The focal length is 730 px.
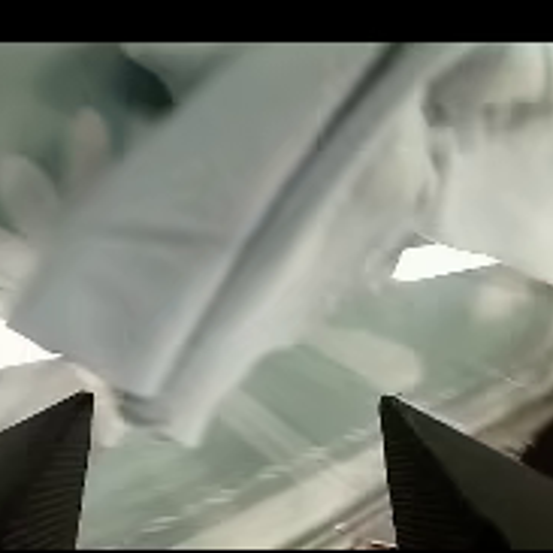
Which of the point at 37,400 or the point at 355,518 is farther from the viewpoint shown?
the point at 355,518

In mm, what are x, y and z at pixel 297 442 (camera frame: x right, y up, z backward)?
(10, -80, -347)

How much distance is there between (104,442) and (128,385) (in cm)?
2.5

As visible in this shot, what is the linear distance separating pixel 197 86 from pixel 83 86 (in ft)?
0.122

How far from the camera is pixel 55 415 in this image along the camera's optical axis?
106 millimetres

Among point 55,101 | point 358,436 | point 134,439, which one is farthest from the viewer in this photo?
point 358,436

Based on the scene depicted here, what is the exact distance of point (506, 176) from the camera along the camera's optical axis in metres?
0.372

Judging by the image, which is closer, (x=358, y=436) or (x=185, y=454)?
(x=185, y=454)

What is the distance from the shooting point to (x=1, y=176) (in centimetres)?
17.5

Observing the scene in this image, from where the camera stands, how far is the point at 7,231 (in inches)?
7.19

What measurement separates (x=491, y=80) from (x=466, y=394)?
0.786ft

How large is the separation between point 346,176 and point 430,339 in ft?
0.526

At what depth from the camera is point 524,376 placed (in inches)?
22.34

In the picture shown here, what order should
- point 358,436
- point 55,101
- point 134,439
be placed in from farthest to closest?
point 358,436
point 134,439
point 55,101

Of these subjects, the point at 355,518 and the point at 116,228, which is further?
the point at 355,518

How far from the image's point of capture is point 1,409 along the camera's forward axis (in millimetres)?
205

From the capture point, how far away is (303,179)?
25.9 centimetres

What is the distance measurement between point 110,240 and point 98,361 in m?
0.041

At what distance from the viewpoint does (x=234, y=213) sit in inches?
9.45

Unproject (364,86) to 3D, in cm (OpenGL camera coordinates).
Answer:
(3.1, 6.7, -26.2)

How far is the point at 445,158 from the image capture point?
324 millimetres

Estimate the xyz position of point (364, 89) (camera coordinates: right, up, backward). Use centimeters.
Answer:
(3.1, 6.7, -26.2)

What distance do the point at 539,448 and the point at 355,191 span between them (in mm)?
476
